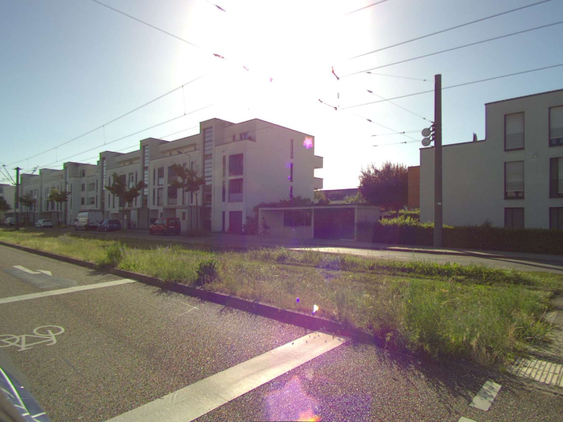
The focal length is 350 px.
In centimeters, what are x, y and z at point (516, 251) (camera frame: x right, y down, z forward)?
(1211, 206, 1789)

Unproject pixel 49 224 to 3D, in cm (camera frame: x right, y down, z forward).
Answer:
(-4053, 235, 6208)

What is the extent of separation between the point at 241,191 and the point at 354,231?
18.8 m

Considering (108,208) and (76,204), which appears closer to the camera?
(108,208)

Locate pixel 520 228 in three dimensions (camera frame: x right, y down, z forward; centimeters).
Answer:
(1456, 101, 2112)

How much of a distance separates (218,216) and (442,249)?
27.0 meters

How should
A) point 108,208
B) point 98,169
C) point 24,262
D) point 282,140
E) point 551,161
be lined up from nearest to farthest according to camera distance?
point 24,262, point 551,161, point 282,140, point 108,208, point 98,169

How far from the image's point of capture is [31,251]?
15081mm

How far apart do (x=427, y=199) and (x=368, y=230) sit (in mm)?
5038

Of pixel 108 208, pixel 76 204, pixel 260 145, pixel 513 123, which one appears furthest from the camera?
pixel 76 204

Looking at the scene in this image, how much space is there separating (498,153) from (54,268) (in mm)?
23888

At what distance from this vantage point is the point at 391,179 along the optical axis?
99.8 feet

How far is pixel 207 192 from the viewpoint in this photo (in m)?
43.7

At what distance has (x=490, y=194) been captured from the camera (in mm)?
22092

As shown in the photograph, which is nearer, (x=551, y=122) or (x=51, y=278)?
(x=51, y=278)

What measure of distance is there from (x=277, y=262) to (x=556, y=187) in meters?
18.1

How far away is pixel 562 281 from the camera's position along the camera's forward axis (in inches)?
315

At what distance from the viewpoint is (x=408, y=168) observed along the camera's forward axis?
32.1m

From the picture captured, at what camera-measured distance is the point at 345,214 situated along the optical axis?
82.5ft

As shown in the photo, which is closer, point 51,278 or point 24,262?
point 51,278

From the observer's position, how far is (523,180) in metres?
21.1

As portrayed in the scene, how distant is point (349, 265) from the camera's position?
10360 mm

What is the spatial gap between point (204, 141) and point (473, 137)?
29760mm
